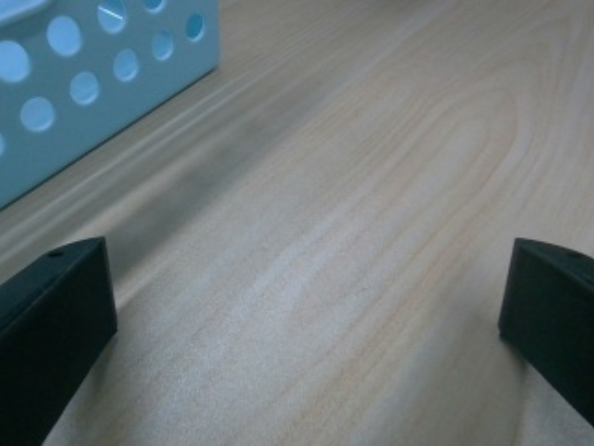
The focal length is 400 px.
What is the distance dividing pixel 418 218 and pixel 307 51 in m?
0.094

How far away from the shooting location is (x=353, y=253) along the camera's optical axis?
11.2 cm

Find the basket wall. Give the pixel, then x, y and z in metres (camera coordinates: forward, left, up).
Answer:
(21, 103), at (0.106, 0.076, 0.033)

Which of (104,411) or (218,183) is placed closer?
(104,411)

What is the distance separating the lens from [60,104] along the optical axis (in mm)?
116

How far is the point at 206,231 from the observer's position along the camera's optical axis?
113 millimetres

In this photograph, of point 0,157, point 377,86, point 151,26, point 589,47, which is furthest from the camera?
point 589,47

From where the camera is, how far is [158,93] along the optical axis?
143 mm

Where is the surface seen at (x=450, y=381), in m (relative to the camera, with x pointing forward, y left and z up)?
(0.093, -0.035, -0.036)

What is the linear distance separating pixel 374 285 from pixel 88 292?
0.223 feet

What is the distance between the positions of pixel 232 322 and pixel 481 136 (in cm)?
10.7

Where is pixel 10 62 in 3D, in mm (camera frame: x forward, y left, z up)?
(100, 75, 42)

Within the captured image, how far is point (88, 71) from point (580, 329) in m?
0.136

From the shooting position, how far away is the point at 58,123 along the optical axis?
0.117 meters

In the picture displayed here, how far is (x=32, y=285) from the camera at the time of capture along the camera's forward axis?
2.40 inches

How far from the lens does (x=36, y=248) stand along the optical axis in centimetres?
10.7

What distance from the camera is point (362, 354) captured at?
0.095 meters

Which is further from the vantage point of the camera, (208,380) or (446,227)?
(446,227)
